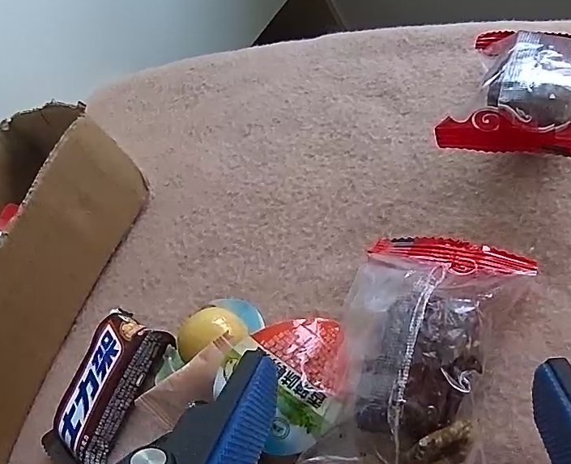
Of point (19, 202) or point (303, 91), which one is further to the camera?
point (19, 202)

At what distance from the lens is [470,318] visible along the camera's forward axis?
0.387ft

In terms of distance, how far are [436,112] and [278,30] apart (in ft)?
2.046

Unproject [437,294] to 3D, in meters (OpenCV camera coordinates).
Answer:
(0.039, 0.016, 0.125)

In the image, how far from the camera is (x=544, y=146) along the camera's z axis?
5.37 inches

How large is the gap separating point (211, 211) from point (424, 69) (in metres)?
0.118

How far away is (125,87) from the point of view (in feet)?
1.258

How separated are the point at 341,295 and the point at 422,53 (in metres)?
0.129

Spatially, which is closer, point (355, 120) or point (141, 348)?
point (141, 348)

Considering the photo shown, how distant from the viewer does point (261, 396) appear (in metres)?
0.107

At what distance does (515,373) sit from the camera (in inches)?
4.90

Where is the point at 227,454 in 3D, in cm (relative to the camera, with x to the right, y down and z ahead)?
(-1.2, 4.0, 8.5)

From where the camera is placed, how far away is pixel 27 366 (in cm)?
22.2

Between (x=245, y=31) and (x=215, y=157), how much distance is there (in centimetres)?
41.4

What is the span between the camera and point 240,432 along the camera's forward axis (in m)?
0.093

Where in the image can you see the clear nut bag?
(425,364)

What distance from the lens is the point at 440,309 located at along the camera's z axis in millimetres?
121

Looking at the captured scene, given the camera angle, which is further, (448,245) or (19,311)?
(19,311)
